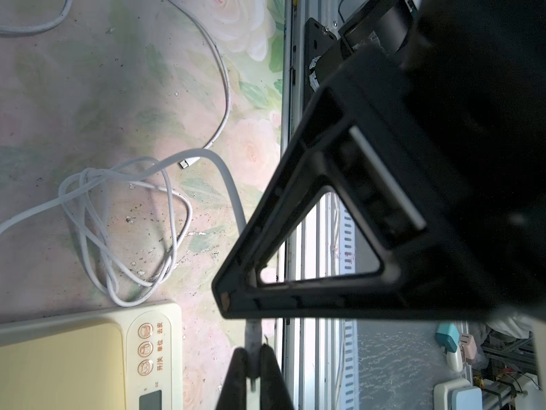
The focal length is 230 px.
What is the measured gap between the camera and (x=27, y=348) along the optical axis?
13.7 centimetres

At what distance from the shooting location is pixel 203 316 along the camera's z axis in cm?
23.2

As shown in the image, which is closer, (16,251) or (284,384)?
(284,384)

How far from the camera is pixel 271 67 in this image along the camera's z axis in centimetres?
33.8

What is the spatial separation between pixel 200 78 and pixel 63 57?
0.126 metres

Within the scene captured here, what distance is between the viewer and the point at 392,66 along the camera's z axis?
0.068 meters

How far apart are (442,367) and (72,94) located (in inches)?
30.57

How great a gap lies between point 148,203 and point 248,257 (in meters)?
0.170

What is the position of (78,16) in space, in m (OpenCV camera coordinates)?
(-0.179, -0.162, 0.206)

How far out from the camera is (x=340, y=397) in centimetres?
33.9

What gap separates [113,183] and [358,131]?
0.719 feet

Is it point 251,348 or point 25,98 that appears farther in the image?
point 25,98

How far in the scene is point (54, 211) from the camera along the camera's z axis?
17.5 centimetres

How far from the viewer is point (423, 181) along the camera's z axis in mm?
60

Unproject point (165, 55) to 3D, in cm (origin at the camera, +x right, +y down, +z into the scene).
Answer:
(-11.8, -15.1, 24.9)

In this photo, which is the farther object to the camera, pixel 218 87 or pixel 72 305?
pixel 218 87

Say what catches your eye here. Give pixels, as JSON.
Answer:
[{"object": "plug", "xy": [184, 164]}]

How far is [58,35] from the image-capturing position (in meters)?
0.195
